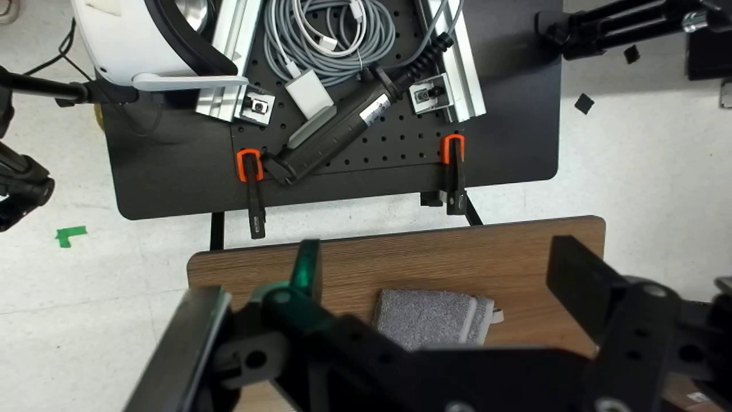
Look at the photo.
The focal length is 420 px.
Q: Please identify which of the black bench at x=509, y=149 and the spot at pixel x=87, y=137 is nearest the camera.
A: Going with the black bench at x=509, y=149.
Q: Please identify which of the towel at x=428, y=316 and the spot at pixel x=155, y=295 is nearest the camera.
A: Going with the towel at x=428, y=316.
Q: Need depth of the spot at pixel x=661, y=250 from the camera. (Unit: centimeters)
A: It's 157 centimeters away.
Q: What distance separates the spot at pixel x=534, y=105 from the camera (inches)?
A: Maybe 24 inches.
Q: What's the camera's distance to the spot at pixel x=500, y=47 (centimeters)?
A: Roughly 57 centimeters.
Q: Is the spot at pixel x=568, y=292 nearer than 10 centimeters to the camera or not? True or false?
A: false
